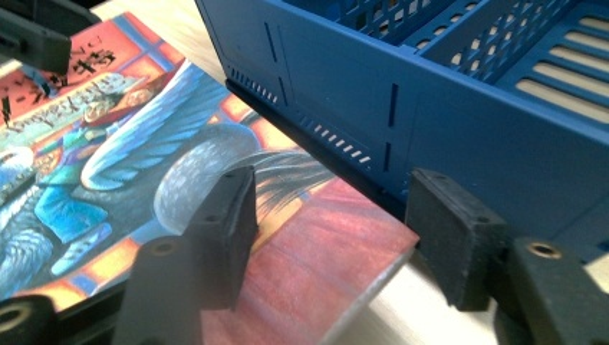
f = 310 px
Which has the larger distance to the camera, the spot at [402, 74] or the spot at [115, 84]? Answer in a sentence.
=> The spot at [115, 84] is further.
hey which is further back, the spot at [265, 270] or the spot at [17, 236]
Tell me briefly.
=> The spot at [17, 236], by depth.
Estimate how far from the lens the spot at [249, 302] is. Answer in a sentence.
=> That's 9.2 cm.
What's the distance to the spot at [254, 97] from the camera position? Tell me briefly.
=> About 24.2 cm from the camera.
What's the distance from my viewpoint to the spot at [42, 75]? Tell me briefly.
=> Close to 18.2 cm.
